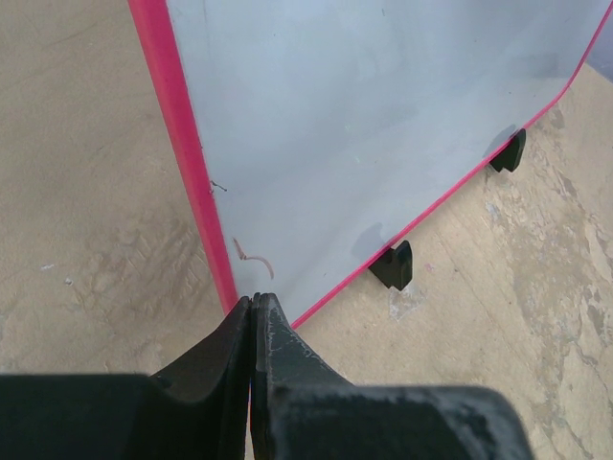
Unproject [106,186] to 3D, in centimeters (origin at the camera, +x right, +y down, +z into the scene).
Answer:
(-11.4, -2.5, 22.7)

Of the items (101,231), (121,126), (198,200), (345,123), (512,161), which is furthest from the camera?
(512,161)

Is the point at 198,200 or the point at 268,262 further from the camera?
the point at 268,262

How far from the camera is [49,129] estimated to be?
226 millimetres

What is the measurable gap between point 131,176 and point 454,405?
0.770 feet

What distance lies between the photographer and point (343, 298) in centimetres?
25.6

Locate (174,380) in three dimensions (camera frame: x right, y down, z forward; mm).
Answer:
(-24, 28, 73)

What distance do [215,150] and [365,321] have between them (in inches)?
7.06

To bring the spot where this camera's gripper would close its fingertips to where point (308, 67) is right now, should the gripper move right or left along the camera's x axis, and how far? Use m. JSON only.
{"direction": "right", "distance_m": 0.018}

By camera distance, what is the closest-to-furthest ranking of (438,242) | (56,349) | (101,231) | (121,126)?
(56,349) → (101,231) → (121,126) → (438,242)

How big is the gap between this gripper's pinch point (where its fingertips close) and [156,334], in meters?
0.092

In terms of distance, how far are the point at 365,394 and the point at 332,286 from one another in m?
0.189

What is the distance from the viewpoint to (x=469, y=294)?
291 mm

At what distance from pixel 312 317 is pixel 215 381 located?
0.173 metres

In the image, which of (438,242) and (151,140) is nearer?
(151,140)

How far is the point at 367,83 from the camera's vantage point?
5.28 inches

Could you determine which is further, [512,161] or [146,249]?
[512,161]

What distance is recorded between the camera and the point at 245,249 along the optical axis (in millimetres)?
140

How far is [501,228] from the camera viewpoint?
0.323 meters

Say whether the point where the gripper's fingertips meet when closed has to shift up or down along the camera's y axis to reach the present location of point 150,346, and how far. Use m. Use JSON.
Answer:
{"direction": "down", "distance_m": 0.034}

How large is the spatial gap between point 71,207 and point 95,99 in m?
0.072

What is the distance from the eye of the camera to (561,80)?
317 mm

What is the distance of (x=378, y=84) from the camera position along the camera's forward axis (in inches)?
5.47

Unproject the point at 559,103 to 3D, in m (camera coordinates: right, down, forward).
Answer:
(0.243, -0.122, 0.408)

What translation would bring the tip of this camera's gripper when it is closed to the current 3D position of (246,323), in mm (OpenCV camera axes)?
(0, 1, -32)

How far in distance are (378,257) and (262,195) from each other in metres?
0.135

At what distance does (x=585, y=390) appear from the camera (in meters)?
0.299
